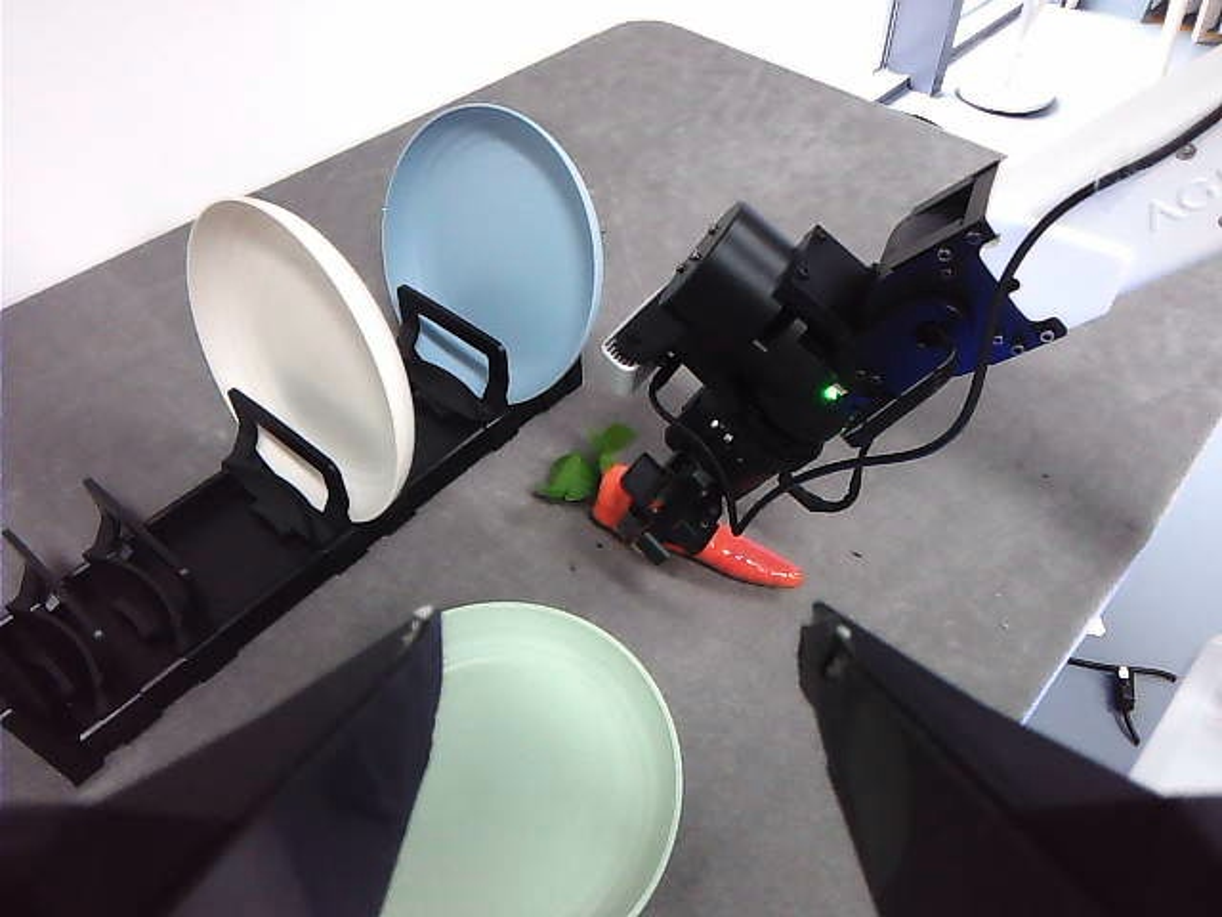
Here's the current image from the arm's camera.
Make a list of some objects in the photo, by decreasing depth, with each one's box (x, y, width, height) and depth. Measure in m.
- light blue plate: [382, 103, 221, 300]; 0.612 m
- white plate: [187, 199, 227, 323]; 0.545 m
- black dish rack: [0, 287, 582, 496]; 0.513 m
- light green plate: [382, 602, 300, 315]; 0.454 m

